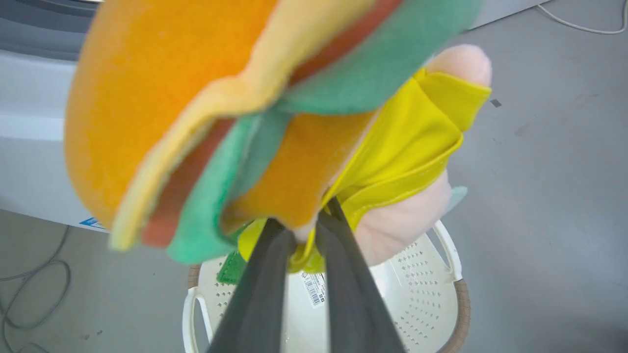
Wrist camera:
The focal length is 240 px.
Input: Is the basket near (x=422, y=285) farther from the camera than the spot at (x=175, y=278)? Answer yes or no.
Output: no
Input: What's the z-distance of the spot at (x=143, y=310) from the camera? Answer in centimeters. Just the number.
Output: 43.1
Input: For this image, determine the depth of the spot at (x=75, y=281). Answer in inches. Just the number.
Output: 18.4
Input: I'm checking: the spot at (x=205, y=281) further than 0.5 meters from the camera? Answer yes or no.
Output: no
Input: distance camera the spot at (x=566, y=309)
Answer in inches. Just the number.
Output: 13.8
